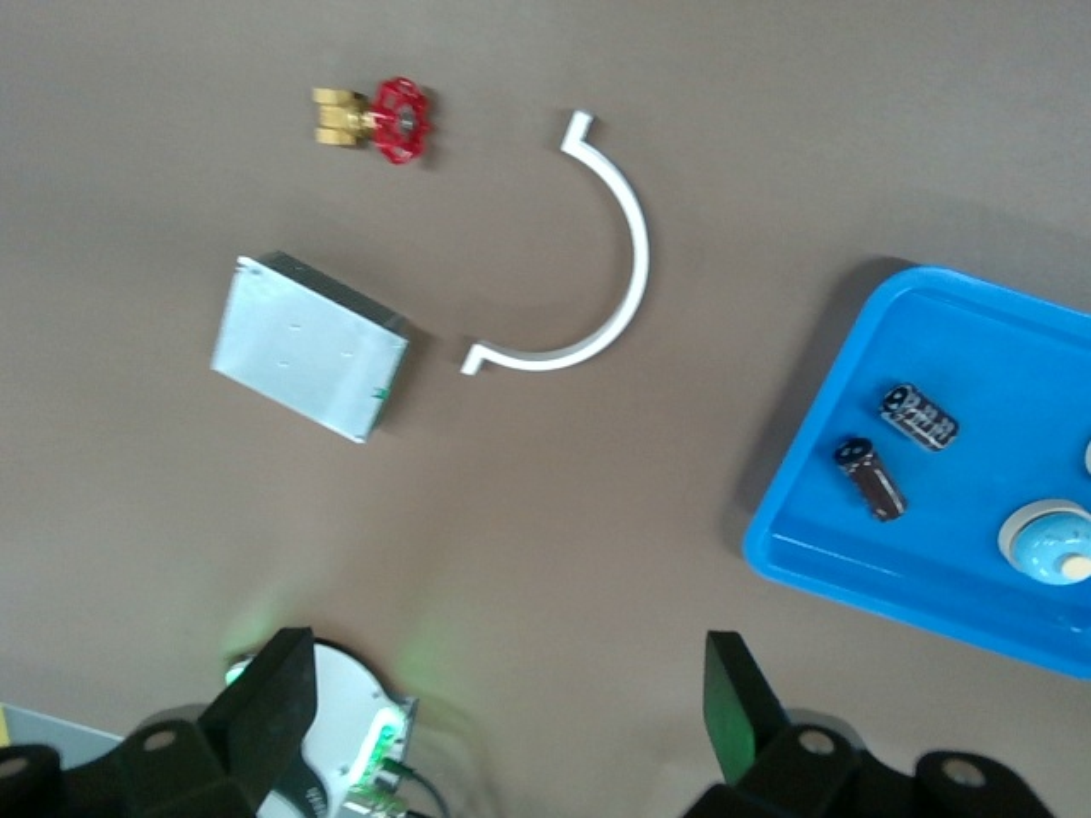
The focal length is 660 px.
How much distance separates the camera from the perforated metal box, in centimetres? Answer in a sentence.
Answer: I'd estimate 48.5 centimeters.
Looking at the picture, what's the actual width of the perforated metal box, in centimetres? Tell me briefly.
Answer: 13.2 centimeters, roughly.
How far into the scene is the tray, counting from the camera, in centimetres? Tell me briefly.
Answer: Looks like 46.0 centimeters.
